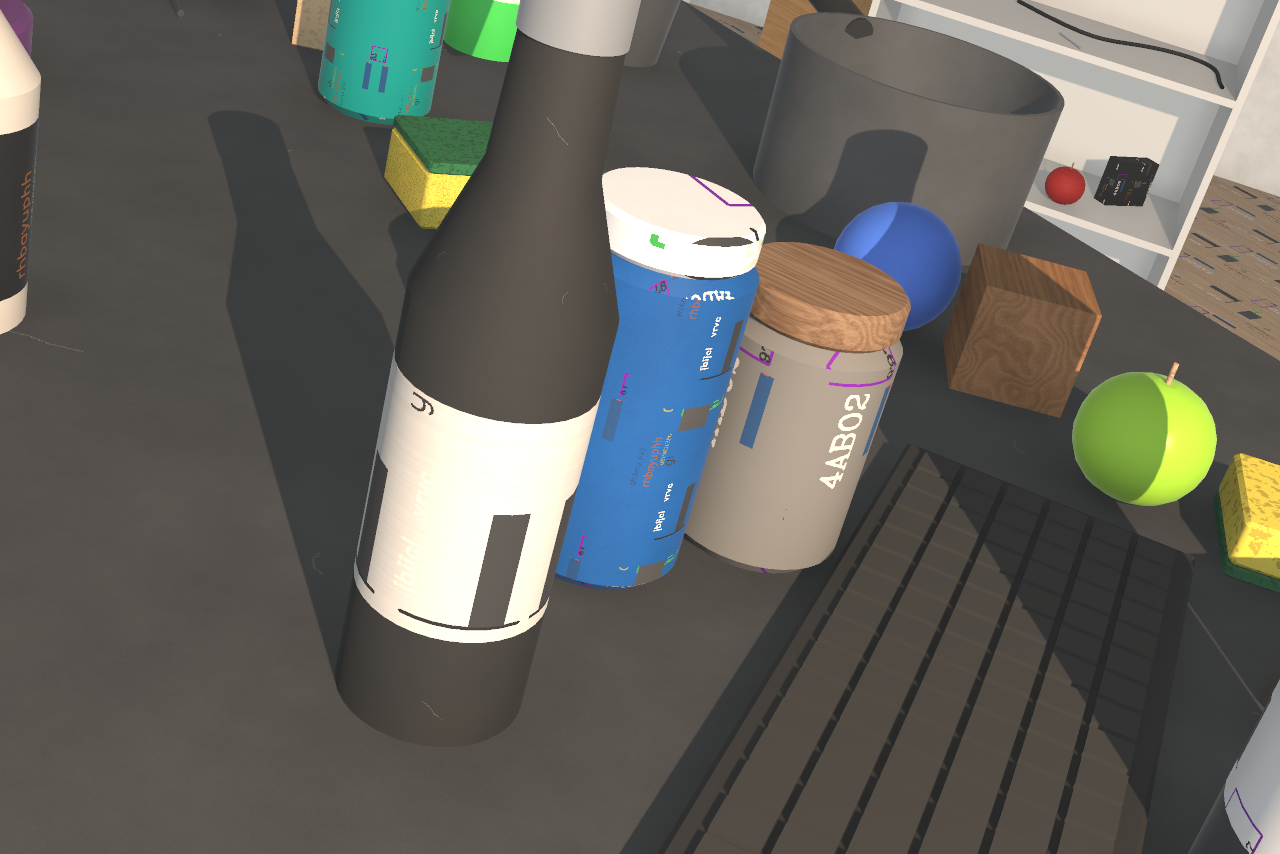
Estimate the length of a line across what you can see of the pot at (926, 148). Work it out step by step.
True size: about 16.2 cm
Endpoints: (773, 94), (1031, 186)
Apparent size = sqrt((1031 - 773)^2 + (186 - 94)^2) = 274 px
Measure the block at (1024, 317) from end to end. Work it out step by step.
True size: about 7.7 cm
Endpoints: (1002, 402), (1040, 259)
Apparent size = sqrt((1040 - 1002)^2 + (402 - 259)^2) = 148 px
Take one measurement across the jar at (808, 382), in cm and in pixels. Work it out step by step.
True size: about 12.3 cm
Endpoints: (759, 571), (843, 253)
Apparent size = sqrt((843 - 759)^2 + (571 - 253)^2) = 329 px
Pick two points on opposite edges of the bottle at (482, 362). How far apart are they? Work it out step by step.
True size: about 5.8 cm
Endpoints: (395, 346), (602, 386)
Apparent size = sqrt((602 - 395)^2 + (386 - 346)^2) = 211 px
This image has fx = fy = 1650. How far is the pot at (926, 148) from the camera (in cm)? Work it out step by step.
Depth = focal length * true size / apparent size = 1650 * 16.2 / 274 = 97.6 cm
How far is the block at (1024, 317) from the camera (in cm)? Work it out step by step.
Depth = focal length * true size / apparent size = 1650 * 7.7 / 148 = 85.8 cm
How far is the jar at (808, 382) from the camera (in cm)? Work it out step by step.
Depth = focal length * true size / apparent size = 1650 * 12.3 / 329 = 61.7 cm
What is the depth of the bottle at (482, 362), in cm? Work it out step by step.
Depth = focal length * true size / apparent size = 1650 * 5.8 / 211 = 45.4 cm
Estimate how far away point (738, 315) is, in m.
0.548
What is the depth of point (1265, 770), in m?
0.480
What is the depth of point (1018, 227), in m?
1.062
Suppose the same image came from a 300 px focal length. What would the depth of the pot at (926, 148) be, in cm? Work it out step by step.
Depth = focal length * true size / apparent size = 300 * 16.2 / 274 = 17.7 cm
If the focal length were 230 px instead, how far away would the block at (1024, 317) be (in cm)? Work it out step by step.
Depth = focal length * true size / apparent size = 230 * 7.7 / 148 = 12.0 cm
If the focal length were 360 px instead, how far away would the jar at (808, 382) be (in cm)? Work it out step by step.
Depth = focal length * true size / apparent size = 360 * 12.3 / 329 = 13.5 cm
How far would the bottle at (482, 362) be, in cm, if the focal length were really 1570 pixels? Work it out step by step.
Depth = focal length * true size / apparent size = 1570 * 5.8 / 211 = 43.2 cm
